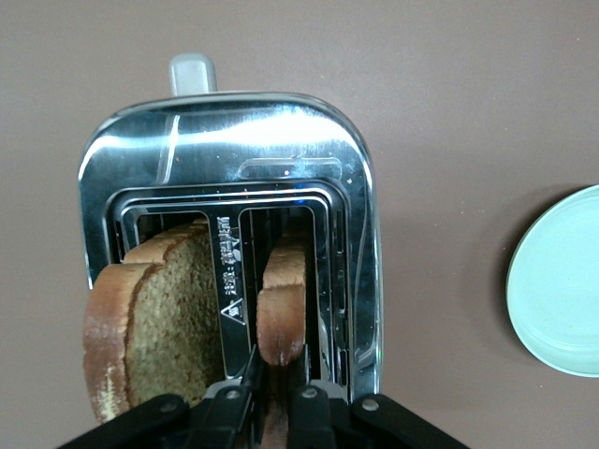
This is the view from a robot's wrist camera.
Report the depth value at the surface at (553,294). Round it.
From where the picture was taken, the surface at (553,294) is about 37 cm away.
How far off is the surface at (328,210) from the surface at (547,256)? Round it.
The distance from the surface at (547,256) to the surface at (328,210) is 30 cm.
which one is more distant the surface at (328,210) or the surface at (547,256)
Between the surface at (547,256) and the surface at (328,210), the one that lies farther from the camera is the surface at (547,256).
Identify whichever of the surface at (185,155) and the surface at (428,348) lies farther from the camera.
Checking the surface at (185,155) against the surface at (428,348), the farther from the camera turns out to be the surface at (428,348).
